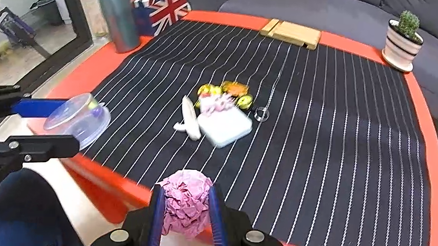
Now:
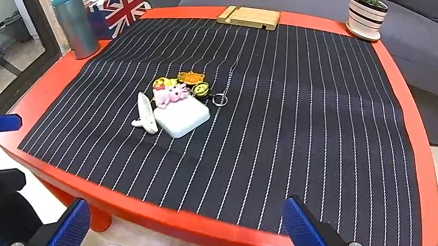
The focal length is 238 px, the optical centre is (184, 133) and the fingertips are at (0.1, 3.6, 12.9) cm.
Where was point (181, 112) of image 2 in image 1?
[224, 122]
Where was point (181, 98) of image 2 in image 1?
[226, 108]
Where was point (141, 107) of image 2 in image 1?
[185, 111]
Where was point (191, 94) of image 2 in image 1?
[235, 105]
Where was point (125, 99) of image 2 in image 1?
[168, 100]
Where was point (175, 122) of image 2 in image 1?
[218, 131]
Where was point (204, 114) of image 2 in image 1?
[246, 127]
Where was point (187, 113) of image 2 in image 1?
[231, 124]
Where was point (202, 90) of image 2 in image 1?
[245, 102]
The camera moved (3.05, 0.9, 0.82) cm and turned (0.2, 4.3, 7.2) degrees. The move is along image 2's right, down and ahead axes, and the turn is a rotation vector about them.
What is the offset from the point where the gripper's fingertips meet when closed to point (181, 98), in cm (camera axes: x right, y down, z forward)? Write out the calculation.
Same point in image 1: (226, 108)
Lens distortion: small
Without the rotation = (226, 108) rotated by (-0.2, -4.3, -7.2) degrees = (204, 105)
Shift in x = 204 - 181 = 23 px
Pixels from centre = 204 - 184 = 20 px
Depth = (focal length * move right - pixels from centre * move ahead) / shift = (238 * 3.05 - 20 * 0.82) / 23 = (725.9 - 16.4) / 23 = 709.5 / 23 = 30.8 cm
Right of the camera = (x - centre x) * depth / focal length = (181 - 184) * 30.8 / 238 = -0.4 cm
Down from the camera = (y - centre y) * depth / focal length = (98 - 133) * 30.8 / 238 = -4.5 cm
Offset = (right, down, depth) - fingertips = (-0.4, -4.5, 30.8) - (0.1, 3.6, 12.9) = (-0.5, -8.1, 17.9) cm
Between the fingers? no
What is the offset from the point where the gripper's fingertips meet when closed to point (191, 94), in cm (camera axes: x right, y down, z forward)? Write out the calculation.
Same point in image 1: (235, 105)
Lens distortion: small
Without the rotation = (235, 105) rotated by (-0.2, -4.3, -7.2) degrees = (213, 101)
Shift in x = 213 - 191 = 22 px
Pixels from centre = 213 - 184 = 29 px
Depth = (focal length * move right - pixels from centre * move ahead) / shift = (238 * 3.05 - 29 * 0.82) / 22 = (725.9 - 23.78) / 22 = 702.12 / 22 = 31.9 cm
Right of the camera = (x - centre x) * depth / focal length = (191 - 184) * 31.9 / 238 = 0.9 cm
Down from the camera = (y - centre y) * depth / focal length = (94 - 133) * 31.9 / 238 = -5.2 cm
Offset = (right, down, depth) - fingertips = (0.9, -5.2, 31.9) - (0.1, 3.6, 12.9) = (0.8, -8.8, 19.0) cm
Between the fingers? no
